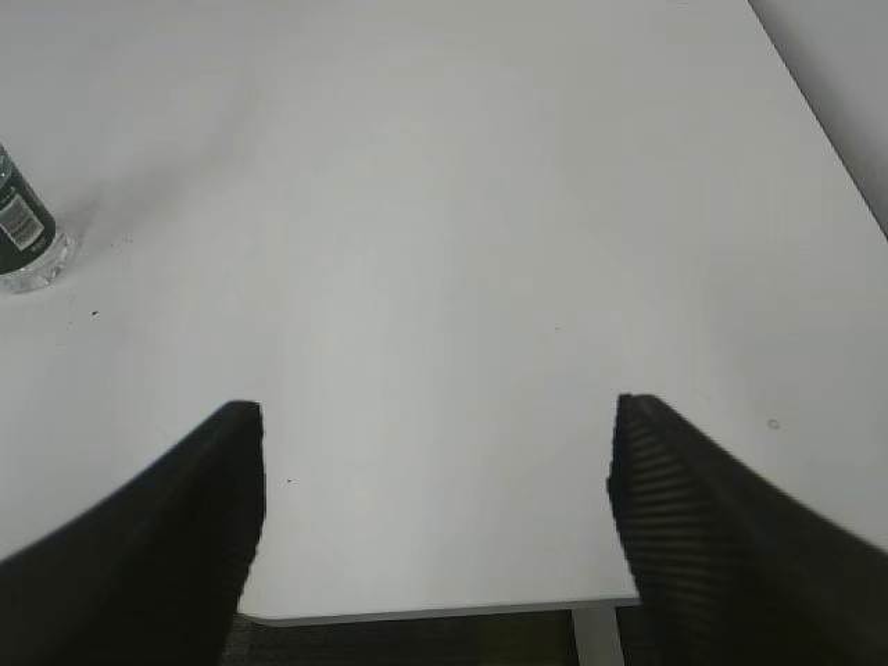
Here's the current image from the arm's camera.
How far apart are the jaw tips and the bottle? About 40.3 cm
